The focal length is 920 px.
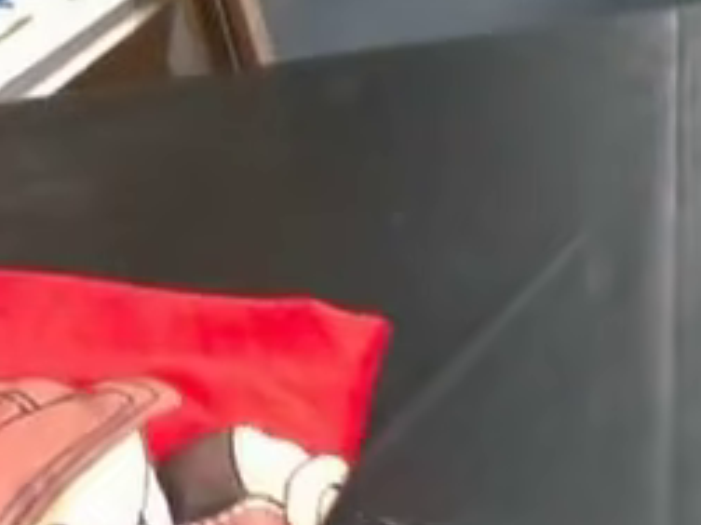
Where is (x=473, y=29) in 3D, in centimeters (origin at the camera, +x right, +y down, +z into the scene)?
(39.0, -76.1, 318.2)

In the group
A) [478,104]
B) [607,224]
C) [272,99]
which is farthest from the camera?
[272,99]

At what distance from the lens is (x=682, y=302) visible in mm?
297

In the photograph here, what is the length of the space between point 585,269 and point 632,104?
0.131m

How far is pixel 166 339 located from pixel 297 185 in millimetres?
159

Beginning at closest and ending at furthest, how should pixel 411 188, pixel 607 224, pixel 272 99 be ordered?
pixel 607 224 → pixel 411 188 → pixel 272 99

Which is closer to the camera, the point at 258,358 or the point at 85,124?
the point at 258,358

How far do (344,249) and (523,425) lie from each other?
12.9cm

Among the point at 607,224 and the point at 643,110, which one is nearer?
the point at 607,224

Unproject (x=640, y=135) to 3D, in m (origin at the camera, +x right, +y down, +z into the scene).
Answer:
(0.117, -0.051, 0.400)

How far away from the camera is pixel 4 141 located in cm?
59.2

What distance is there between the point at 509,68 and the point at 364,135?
0.089m

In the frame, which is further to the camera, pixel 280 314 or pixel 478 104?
pixel 478 104

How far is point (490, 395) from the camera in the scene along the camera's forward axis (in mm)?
278

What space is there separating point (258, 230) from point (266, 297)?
0.187ft

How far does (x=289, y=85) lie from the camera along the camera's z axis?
55.2 cm

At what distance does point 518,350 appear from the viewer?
0.294 meters

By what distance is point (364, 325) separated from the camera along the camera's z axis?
293mm

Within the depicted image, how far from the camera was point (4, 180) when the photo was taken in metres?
0.529

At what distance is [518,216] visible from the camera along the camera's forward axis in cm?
36.5

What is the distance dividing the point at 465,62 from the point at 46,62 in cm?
51.4

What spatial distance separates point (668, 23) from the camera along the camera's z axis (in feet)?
1.627

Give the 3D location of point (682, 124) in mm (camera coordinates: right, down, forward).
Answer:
(133, -55, 401)
